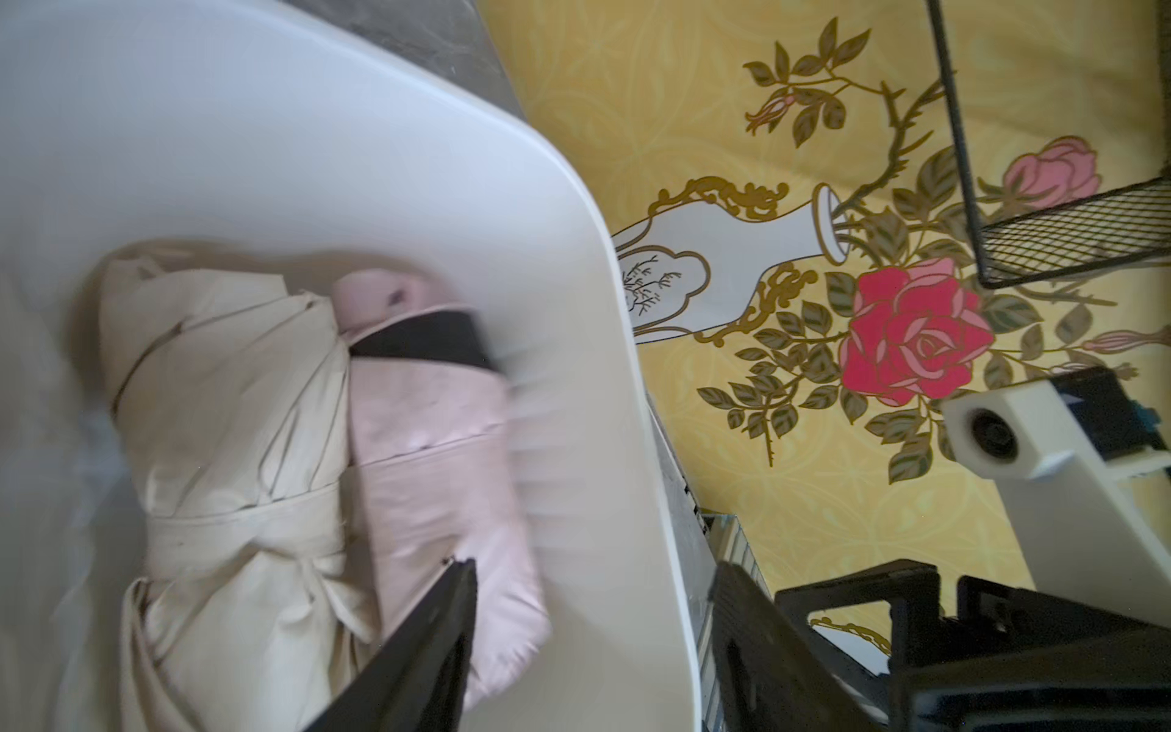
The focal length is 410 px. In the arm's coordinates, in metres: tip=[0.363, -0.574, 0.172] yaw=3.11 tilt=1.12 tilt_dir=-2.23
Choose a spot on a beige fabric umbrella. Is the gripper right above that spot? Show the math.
Beige fabric umbrella: at (246, 626)
Where the gripper would land: (390, 559)
Error right in the picture ≈ -0.041 m
Error up in the picture ≈ -0.013 m
Picture right, in the arm's axes = (cos(yaw), sin(yaw)) = (cos(3.11), sin(3.11)) = (-1.000, 0.032)
Picture up, in the arm's axes = (-sin(yaw), cos(yaw)) = (-0.032, -1.000)
Move = error right × picture right + error up × picture up = -0.041 × (-1.000, 0.032) + (-0.013) × (-0.032, -1.000) = (0.041, 0.012) m
Goal = tip + move = (0.363, -0.574) + (0.041, 0.012) = (0.404, -0.562) m
Length of the move = √(0.041² + 0.012²) = 0.043 m
Lined up (within 0.02 m)? 0.043 ≥ 0.02, so no
